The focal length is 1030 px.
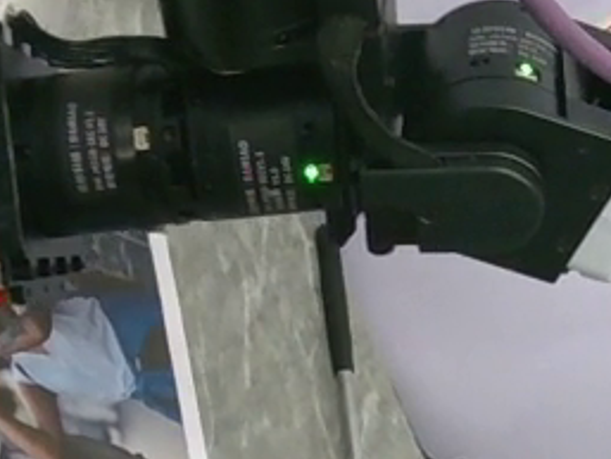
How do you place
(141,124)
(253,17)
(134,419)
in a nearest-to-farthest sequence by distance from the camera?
(253,17)
(141,124)
(134,419)

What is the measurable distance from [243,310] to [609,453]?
324 millimetres

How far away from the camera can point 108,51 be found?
1.174ft

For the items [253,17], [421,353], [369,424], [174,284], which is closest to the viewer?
[253,17]

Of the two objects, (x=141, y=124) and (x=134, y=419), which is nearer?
(x=141, y=124)

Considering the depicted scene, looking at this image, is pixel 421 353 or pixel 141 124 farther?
pixel 421 353

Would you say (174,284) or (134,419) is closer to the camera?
(134,419)

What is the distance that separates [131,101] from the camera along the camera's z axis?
13.37 inches

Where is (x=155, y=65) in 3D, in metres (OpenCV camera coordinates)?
(-0.051, -0.054, 0.348)

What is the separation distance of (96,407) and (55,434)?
36mm

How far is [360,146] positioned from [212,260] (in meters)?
0.369

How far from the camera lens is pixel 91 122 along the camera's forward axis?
339 millimetres

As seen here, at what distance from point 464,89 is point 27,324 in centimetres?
28.5

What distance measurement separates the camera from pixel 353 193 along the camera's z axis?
342 millimetres

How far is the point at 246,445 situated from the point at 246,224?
17.4 cm

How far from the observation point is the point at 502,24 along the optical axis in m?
0.345

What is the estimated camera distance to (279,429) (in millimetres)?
670

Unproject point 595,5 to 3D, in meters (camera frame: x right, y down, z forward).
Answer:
(0.200, -0.153, 0.758)

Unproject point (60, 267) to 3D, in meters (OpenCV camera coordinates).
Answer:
(-0.090, 0.014, 0.372)

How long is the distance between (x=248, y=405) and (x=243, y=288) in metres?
0.089

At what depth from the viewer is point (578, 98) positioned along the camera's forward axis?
330mm

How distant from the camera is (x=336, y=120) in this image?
13.05 inches

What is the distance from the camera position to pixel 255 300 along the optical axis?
708mm
